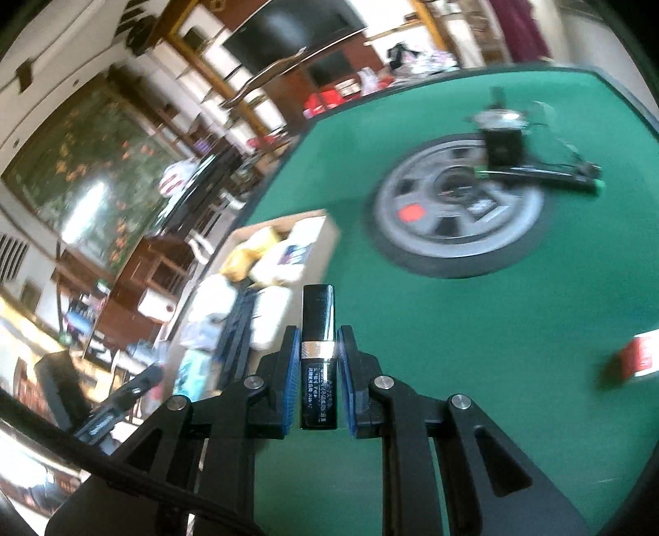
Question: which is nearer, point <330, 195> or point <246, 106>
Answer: point <330, 195>

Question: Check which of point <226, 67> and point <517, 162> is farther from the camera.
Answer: point <226, 67>

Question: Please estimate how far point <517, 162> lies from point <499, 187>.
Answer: 0.041 meters

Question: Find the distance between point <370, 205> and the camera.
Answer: 0.293 meters

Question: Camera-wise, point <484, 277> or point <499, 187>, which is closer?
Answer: point <484, 277>

